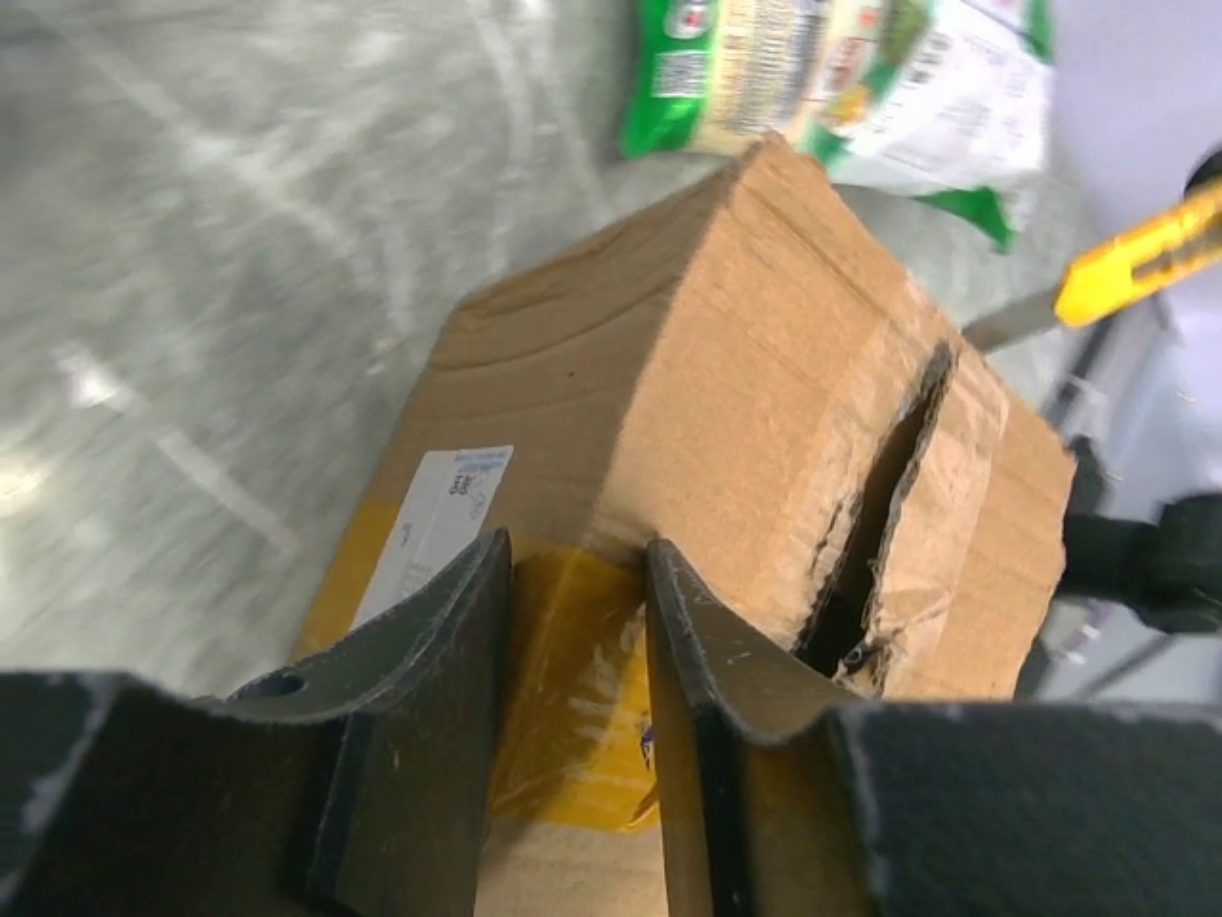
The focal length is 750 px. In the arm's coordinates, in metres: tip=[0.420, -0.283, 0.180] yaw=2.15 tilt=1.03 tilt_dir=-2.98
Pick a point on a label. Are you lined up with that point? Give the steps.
Label: at (451, 491)
Going straight down, the gripper lands at: (578, 552)
Gap right in the picture ≈ -0.003 m
Gap up in the picture ≈ 0.010 m
Picture right, in the arm's axes = (cos(yaw), sin(yaw)) = (cos(2.15), sin(2.15)) = (-0.547, 0.837)
Picture up, in the arm's axes = (-sin(yaw), cos(yaw)) = (-0.837, -0.547)
Move = gap right × picture right + gap up × picture up = -0.003 × (-0.547, 0.837) + 0.010 × (-0.837, -0.547) = (-0.007, -0.008) m
Goal = tip + move = (0.420, -0.283) + (-0.007, -0.008) = (0.413, -0.291) m
Length of the move = √((-0.007)² + (-0.008)²) = 0.011 m
Lined up (within 0.02 m)? 0.011 < 0.02, so yes
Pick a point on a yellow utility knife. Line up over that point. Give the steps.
Yellow utility knife: at (1165, 249)
Going straight down, the gripper lands at: (578, 552)
Gap right in the picture ≈ 0.136 m
Gap up in the picture ≈ 0.074 m
Picture right, in the arm's axes = (cos(yaw), sin(yaw)) = (cos(2.15), sin(2.15)) = (-0.547, 0.837)
Picture up, in the arm's axes = (-sin(yaw), cos(yaw)) = (-0.837, -0.547)
Move = gap right × picture right + gap up × picture up = 0.136 × (-0.547, 0.837) + 0.074 × (-0.837, -0.547) = (-0.136, 0.073) m
Goal = tip + move = (0.420, -0.283) + (-0.136, 0.073) = (0.284, -0.210) m
Length of the move = √((-0.136)² + 0.073²) = 0.154 m
Lined up before the move (within 0.02 m)? 0.154 ≥ 0.02, so no
